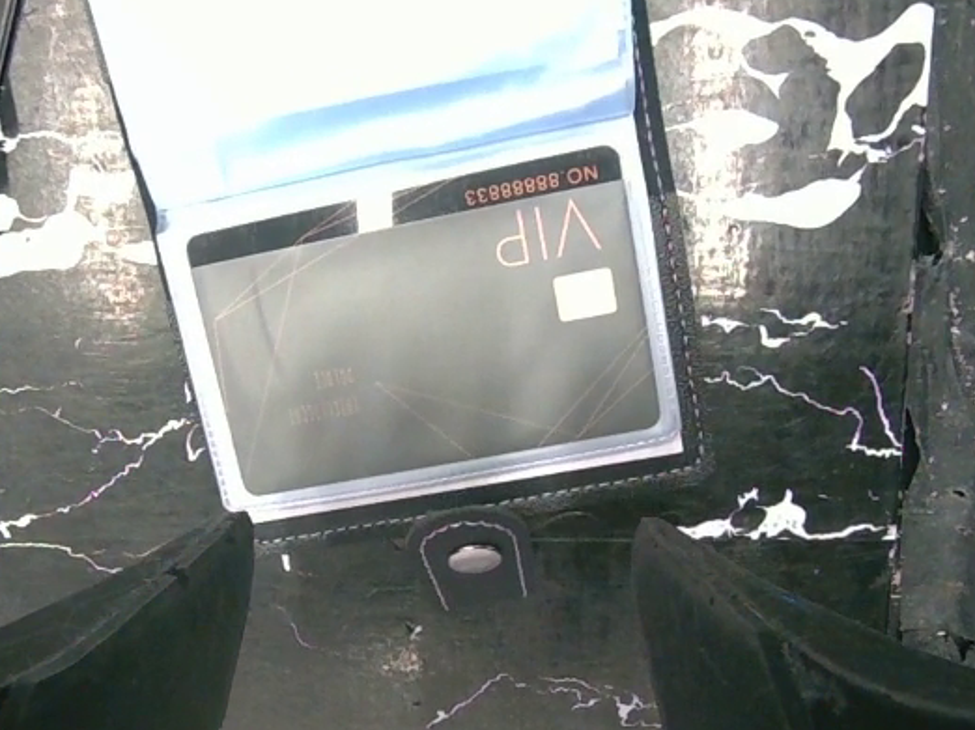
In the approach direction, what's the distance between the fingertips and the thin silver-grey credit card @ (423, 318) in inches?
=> Approximately 1.4 inches.
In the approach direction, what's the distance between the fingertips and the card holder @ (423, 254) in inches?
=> Approximately 1.7 inches.
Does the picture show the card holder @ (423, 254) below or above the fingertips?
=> Above.
